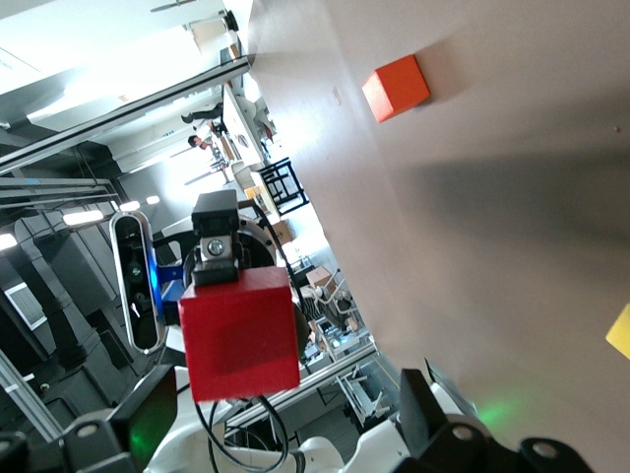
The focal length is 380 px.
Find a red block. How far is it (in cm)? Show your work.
Position in the image: (237, 324)
Edges: (184, 343), (294, 326)
Apparent span = √((294 − 184)² + (343 − 326)²) = 111 px
Real span ≈ 5.8 cm
Distance from the camera = focal length × real span ÷ apparent span = 380 × 5.8 ÷ 111 = 19.9 cm
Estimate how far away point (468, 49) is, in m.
0.335
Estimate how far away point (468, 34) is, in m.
0.327
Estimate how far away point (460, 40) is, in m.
0.339
